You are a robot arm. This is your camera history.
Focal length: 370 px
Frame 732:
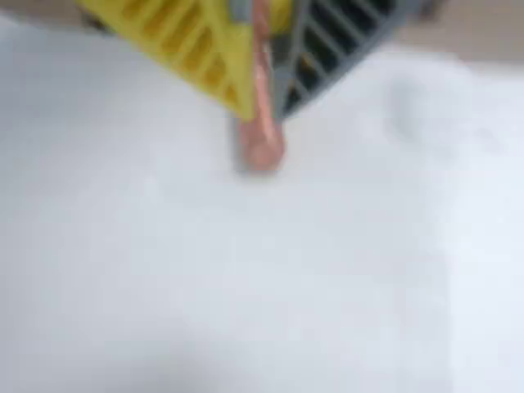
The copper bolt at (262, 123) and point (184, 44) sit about 6.1 centimetres from each other.
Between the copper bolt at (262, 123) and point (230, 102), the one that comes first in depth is point (230, 102).
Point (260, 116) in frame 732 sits 13.9 centimetres from the camera.
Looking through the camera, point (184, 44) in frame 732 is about 8.3 centimetres away.
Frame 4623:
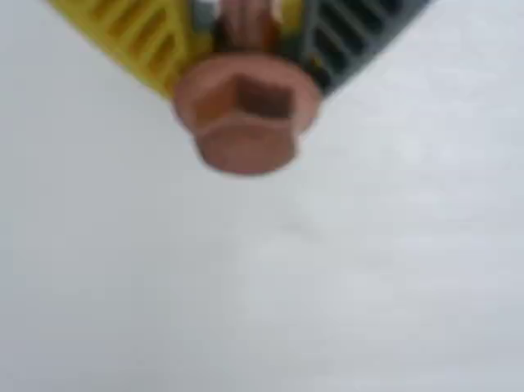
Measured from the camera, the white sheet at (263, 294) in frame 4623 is 24.9 centimetres away.
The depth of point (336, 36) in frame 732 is 7.7 centimetres.
